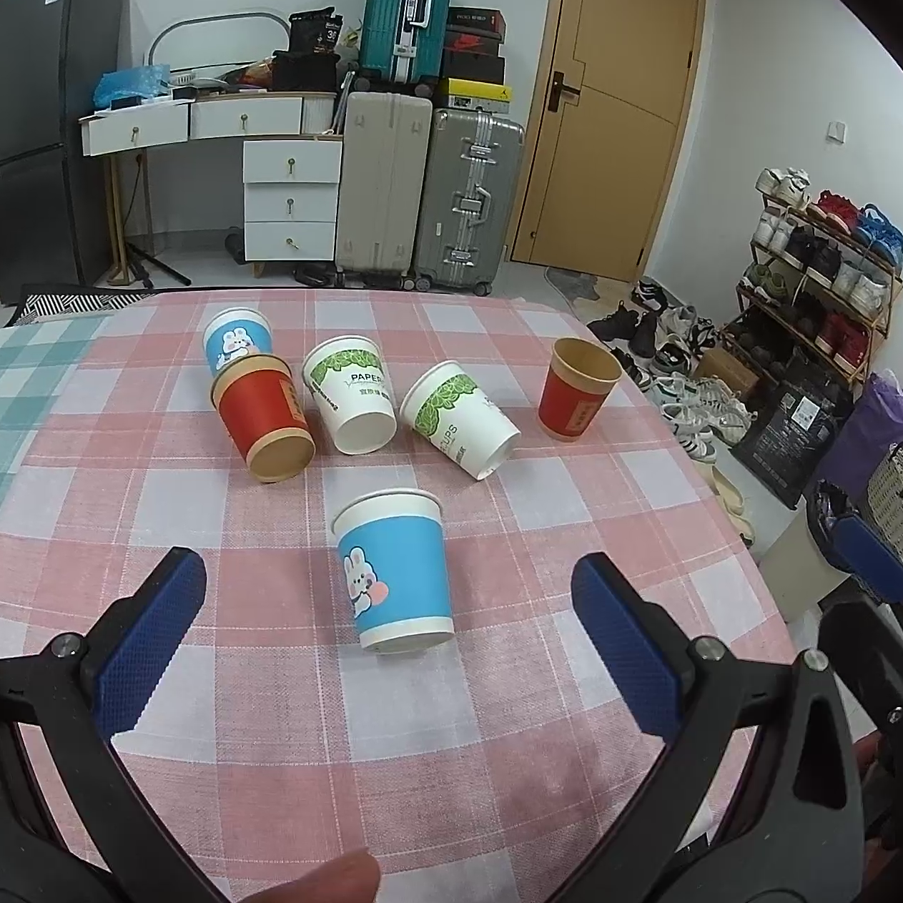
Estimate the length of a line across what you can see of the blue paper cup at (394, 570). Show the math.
True size: about 6.1 cm
Endpoints: (344, 576), (446, 565)
Size in the image = sqrt((446 - 344)^2 + (576 - 565)^2) = 103 px
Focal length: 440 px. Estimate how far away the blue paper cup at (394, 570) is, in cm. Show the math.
Distance = focal length * true size / size in the image = 440 * 6.1 / 103 = 26.1 cm
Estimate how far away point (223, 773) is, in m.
0.180
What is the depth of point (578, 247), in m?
2.429
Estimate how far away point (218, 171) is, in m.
1.845
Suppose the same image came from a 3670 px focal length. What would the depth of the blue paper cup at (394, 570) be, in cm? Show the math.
Distance = focal length * true size / size in the image = 3670 * 6.1 / 103 = 217.3 cm
